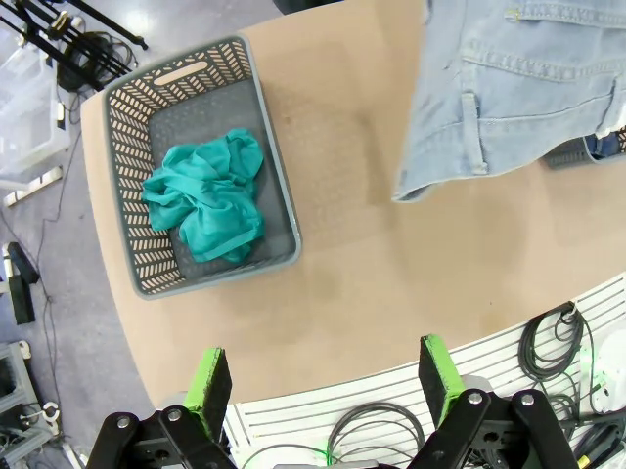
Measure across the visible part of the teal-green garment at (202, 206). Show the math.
Actual size ≈ 16.0 cm
Edge pixels: (202, 144), (203, 261)
Size in pixels = √((203 - 202)² + (261 - 144)²) = 117 px
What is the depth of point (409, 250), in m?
0.507
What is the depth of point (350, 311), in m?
0.515
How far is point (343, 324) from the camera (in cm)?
51.6
